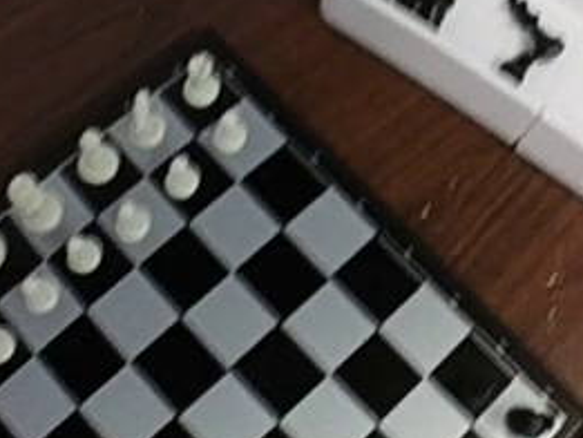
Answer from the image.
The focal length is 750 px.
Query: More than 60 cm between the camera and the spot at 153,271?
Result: no
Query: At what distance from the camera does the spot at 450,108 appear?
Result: approximately 39.8 cm
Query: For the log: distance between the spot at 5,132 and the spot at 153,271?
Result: approximately 11.7 cm
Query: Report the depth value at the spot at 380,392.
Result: approximately 33.3 cm
